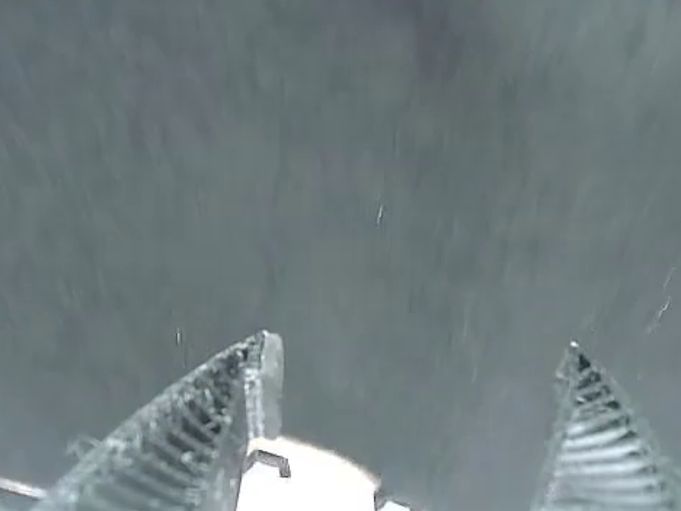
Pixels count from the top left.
Is the surface at 418,433 out past 200 mm from the camera?
1) Yes
2) No
1
Depth estimate for the surface at 3,194, please.
1) 141 mm
2) 229 mm
3) 87 mm
4) 53 mm
2
Say the depth of the surface at 486,125.
1) 497 mm
2) 1078 mm
3) 229 mm
4) 106 mm
3
